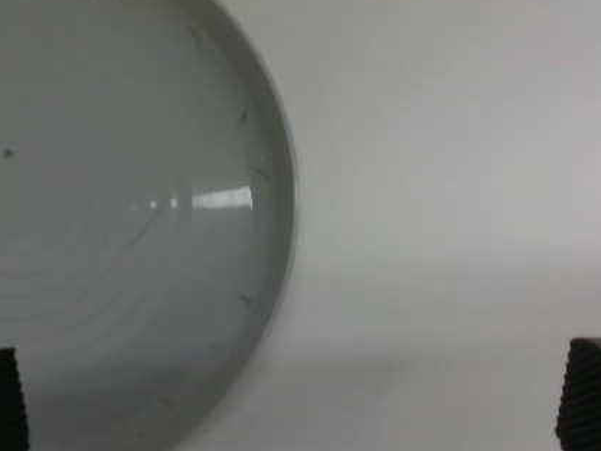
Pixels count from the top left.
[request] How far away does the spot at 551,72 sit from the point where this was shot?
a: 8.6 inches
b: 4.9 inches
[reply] a
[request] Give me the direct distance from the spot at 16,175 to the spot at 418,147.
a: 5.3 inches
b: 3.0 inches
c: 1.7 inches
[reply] a
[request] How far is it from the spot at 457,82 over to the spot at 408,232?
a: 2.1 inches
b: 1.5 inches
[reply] a
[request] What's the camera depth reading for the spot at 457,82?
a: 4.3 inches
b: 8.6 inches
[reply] b
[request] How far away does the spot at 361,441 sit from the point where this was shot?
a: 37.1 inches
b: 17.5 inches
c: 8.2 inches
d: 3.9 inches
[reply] c
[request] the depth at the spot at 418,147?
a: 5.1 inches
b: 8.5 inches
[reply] b
